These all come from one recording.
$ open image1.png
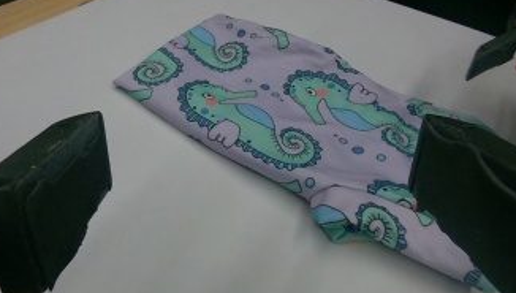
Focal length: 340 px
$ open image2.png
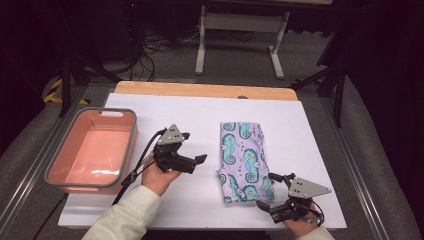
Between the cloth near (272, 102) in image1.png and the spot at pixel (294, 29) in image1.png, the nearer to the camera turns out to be the cloth near (272, 102) in image1.png.
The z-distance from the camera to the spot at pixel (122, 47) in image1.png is 33 cm.
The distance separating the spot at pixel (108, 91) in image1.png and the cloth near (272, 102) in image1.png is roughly 14 cm.
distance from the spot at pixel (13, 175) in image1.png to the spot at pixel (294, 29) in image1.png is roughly 37 cm
